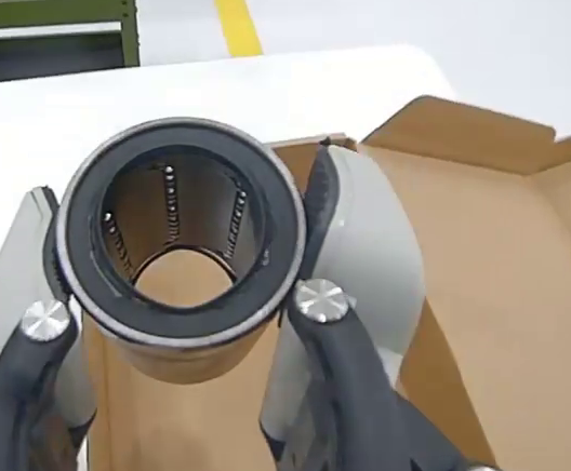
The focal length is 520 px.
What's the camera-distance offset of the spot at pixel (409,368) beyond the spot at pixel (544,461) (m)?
The spot at pixel (409,368) is 0.059 m farther back.
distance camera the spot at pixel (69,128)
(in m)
That's 0.463 m.
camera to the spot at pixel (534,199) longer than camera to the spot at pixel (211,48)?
no
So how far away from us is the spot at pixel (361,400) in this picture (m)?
Approximately 0.079 m.
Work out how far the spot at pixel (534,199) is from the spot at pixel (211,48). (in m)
They're about 1.077 m apart.
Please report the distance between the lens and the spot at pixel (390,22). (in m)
It's 1.504 m away.
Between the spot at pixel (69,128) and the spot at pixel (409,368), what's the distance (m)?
roughly 0.356 m
